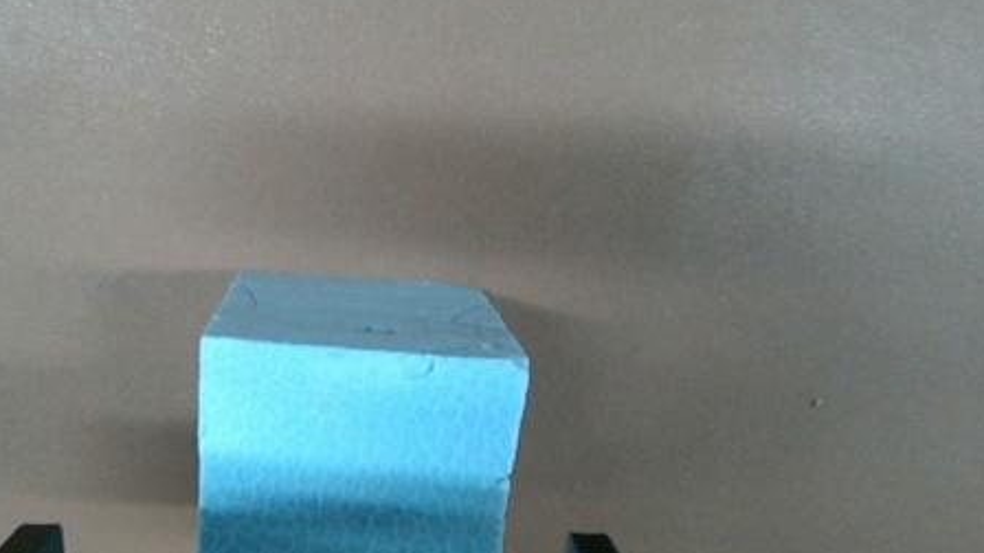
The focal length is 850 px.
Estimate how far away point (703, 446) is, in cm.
22.1
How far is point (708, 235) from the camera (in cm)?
21.0
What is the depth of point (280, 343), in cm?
15.2
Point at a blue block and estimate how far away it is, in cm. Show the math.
Position in the image: (359, 450)
Opposite edges: (199, 452), (513, 471)
Size in the image = √((513 − 199)² + (471 − 452)²) = 315 px
Physical size ≈ 5.7 cm
Depth = focal length × physical size ÷ size in the image = 850 × 5.7 ÷ 315 = 15.4 cm
